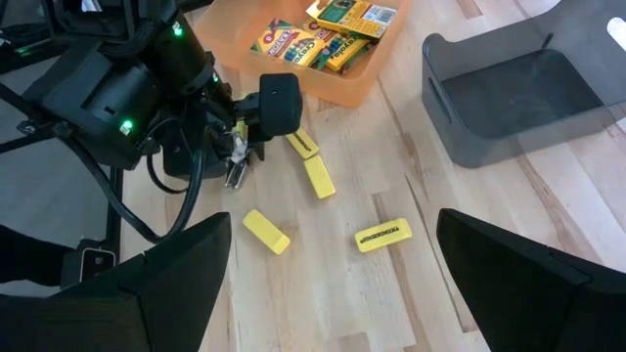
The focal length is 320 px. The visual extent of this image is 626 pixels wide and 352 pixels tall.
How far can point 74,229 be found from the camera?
4.282 ft

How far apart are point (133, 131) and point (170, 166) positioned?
0.225ft

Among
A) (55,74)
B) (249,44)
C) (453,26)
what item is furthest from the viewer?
(249,44)

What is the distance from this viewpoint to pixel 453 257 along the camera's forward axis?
0.10 meters

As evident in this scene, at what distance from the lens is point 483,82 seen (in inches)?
15.28

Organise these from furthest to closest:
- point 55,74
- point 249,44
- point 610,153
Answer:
point 249,44
point 610,153
point 55,74

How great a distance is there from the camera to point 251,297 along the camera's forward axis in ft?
1.12

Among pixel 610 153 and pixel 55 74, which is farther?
pixel 610 153

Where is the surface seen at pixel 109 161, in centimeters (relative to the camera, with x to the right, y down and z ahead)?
(-15.4, -1.0, 24.0)

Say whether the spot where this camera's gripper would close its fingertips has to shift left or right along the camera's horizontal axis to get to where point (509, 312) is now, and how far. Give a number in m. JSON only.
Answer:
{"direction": "right", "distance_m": 0.036}

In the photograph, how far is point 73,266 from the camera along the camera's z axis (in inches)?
13.12

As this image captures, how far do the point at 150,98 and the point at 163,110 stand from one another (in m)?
0.04

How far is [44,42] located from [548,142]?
774 mm

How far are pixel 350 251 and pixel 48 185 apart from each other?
5.382 feet

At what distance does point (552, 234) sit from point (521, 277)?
31.2cm

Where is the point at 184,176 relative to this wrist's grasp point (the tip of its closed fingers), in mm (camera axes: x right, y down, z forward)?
(-126, -17, 177)

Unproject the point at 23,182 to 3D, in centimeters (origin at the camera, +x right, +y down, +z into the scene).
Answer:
(-133.6, 3.4, 146.0)

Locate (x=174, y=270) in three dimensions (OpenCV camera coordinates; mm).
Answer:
(-30, 21, 69)

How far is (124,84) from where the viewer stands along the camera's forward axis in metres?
0.22

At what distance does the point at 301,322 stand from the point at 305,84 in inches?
11.05

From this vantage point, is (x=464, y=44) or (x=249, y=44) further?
(x=249, y=44)

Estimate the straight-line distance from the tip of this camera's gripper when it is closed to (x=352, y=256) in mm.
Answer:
244

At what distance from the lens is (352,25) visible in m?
0.43

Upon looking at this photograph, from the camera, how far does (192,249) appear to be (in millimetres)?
77

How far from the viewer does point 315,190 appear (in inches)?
14.82

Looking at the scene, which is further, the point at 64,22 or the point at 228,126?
the point at 228,126

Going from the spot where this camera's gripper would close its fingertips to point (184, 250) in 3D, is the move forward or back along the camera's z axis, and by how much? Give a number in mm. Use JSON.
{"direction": "back", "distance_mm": 34}
